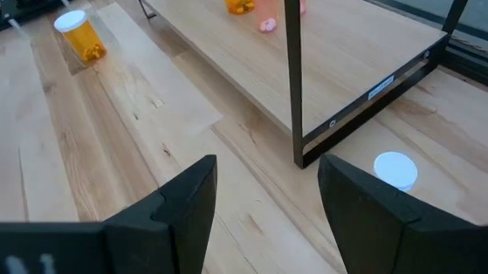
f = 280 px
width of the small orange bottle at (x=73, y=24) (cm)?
3.9 cm
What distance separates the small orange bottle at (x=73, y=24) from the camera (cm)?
39.8 cm
